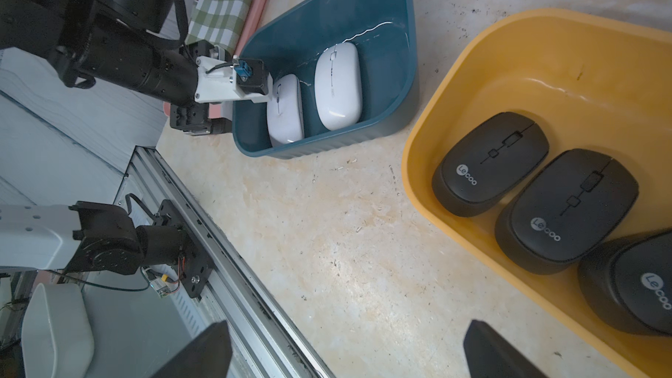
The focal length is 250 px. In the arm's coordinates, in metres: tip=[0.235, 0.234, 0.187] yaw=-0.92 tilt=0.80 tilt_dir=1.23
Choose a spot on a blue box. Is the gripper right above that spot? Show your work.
Blue box: at (387, 0)
Where the gripper would land: (436, 267)
Gap right in the picture ≈ -0.032 m
Gap up in the picture ≈ 0.267 m
Picture right, in the arm's axes = (cos(yaw), sin(yaw)) = (cos(-0.92), sin(-0.92)) = (0.606, -0.796)
Picture up, in the arm's axes = (-sin(yaw), cos(yaw)) = (0.796, 0.606)
Move = gap right * picture right + gap up * picture up = -0.032 * (0.606, -0.796) + 0.267 * (0.796, 0.606) = (0.193, 0.187) m
Goal = tip + move = (0.235, 0.234) + (0.193, 0.187) = (0.428, 0.421) m
Length of the move = sqrt(0.193^2 + 0.187^2) = 0.269 m
Lined up (within 0.02 m)? 0.269 >= 0.02, so no
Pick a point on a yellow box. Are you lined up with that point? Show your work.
Yellow box: at (499, 39)
Where the gripper would land: (436, 267)
Gap right in the picture ≈ 0.065 m
Gap up in the picture ≈ 0.170 m
Picture right, in the arm's axes = (cos(yaw), sin(yaw)) = (cos(-0.92), sin(-0.92)) = (0.606, -0.796)
Picture up, in the arm's axes = (-sin(yaw), cos(yaw)) = (0.796, 0.606)
Move = gap right * picture right + gap up * picture up = 0.065 * (0.606, -0.796) + 0.170 * (0.796, 0.606) = (0.175, 0.051) m
Goal = tip + move = (0.235, 0.234) + (0.175, 0.051) = (0.410, 0.285) m
Length of the move = sqrt(0.175^2 + 0.051^2) = 0.182 m
Lined up (within 0.02 m)? 0.182 >= 0.02, so no
